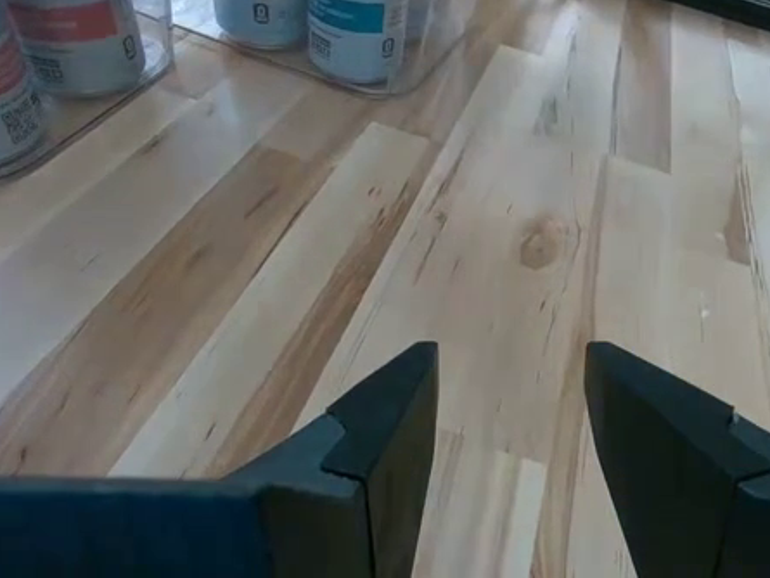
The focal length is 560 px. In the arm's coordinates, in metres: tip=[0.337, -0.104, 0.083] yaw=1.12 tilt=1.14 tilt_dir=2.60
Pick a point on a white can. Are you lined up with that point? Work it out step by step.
White can: at (71, 6)
Where the gripper would land, going straight down: (442, 541)
Gap right in the image: about -0.187 m
Gap up in the image: about 0.198 m
Image right, in the arm's axes = (cos(yaw), sin(yaw)) = (cos(1.12), sin(1.12)) = (0.436, 0.900)
Image up, in the arm's axes = (-sin(yaw), cos(yaw)) = (-0.900, 0.436)
Move = gap right * image right + gap up * image up = -0.187 * (0.436, 0.900) + 0.198 * (-0.900, 0.436) = (-0.260, -0.082) m
Target = tip + move = (0.337, -0.104) + (-0.260, -0.082) = (0.077, -0.186) m
Length of the move = sqrt((-0.260)^2 + (-0.082)^2) = 0.273 m
Lined up (within 0.02 m)? 0.273 >= 0.02, so no
